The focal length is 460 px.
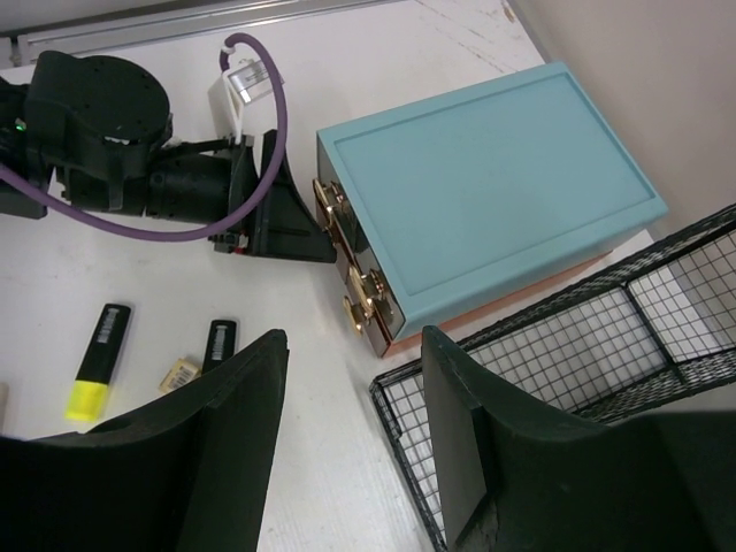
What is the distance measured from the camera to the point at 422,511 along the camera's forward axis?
39.0cm

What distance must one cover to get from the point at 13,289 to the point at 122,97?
0.279 m

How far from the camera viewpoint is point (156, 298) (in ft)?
1.430

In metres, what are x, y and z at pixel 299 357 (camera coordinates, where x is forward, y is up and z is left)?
(0.429, -0.073, 0.067)

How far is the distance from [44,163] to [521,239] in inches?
12.64

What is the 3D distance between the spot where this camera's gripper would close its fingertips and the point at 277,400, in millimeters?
33

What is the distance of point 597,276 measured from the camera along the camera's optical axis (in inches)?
12.85

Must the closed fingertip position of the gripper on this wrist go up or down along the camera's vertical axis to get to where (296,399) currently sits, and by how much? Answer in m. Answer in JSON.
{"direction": "down", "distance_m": 0.091}

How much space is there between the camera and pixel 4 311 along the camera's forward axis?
41.8 centimetres

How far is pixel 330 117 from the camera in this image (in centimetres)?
52.9

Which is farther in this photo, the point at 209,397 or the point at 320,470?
the point at 320,470

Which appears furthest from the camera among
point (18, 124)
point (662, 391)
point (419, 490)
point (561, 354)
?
point (561, 354)

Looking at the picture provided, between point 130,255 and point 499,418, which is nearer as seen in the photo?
point 499,418

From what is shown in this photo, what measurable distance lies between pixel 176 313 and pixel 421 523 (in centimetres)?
29.4

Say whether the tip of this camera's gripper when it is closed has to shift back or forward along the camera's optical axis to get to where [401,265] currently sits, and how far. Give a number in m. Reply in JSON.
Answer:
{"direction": "forward", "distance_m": 0.164}

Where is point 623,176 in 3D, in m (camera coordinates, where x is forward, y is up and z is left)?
(0.358, 0.082, -0.201)

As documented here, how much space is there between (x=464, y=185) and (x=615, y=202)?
0.120m

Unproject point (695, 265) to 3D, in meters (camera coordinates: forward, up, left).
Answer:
(0.481, 0.015, -0.348)

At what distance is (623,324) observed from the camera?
0.470 metres

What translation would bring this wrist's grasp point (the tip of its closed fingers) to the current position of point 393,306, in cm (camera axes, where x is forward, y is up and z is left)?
(16.5, 0.0, -2.1)

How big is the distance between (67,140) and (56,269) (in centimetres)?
22.1

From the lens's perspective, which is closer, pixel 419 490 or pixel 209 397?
pixel 209 397

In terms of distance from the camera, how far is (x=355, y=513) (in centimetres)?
38.7

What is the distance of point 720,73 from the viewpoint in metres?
0.415

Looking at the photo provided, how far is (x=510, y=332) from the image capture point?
0.453m

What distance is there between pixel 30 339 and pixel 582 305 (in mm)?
537

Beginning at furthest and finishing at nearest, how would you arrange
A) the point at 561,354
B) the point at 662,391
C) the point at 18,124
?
the point at 561,354, the point at 662,391, the point at 18,124
